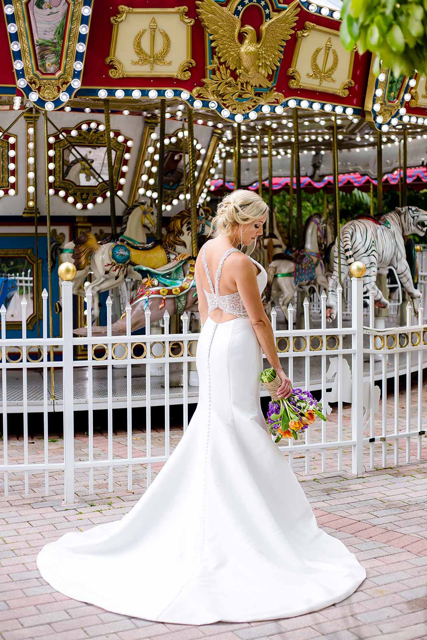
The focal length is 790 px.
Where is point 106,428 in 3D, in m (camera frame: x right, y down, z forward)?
(-1.09, 1.11, 8.05)

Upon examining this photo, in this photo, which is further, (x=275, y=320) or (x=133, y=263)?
(x=133, y=263)

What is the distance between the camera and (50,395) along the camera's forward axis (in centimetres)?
782

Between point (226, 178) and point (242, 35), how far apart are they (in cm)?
979

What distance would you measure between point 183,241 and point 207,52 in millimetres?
2694

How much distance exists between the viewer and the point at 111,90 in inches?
282

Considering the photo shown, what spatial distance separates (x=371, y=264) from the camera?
405 inches

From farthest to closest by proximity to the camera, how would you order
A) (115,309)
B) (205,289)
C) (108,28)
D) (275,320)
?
(115,309) > (108,28) > (275,320) > (205,289)

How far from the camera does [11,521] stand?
16.6 ft

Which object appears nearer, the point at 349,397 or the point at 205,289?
the point at 205,289

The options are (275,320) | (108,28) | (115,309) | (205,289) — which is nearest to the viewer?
(205,289)

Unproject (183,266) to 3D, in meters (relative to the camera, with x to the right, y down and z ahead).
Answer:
(-0.34, -0.59, 8.75)

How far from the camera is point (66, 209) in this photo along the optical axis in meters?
9.55

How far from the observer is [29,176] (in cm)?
917

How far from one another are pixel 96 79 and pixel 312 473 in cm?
392

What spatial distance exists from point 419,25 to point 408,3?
0.40ft

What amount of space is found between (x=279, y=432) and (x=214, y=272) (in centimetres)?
92

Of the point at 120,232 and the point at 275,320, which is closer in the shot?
the point at 275,320

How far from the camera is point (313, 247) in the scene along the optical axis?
1116 centimetres

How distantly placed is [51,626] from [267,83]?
547 cm

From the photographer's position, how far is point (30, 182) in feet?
30.2

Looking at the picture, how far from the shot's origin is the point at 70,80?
6.95 m

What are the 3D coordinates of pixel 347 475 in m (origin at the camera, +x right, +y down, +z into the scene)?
(1.04, 1.20, 6.11)
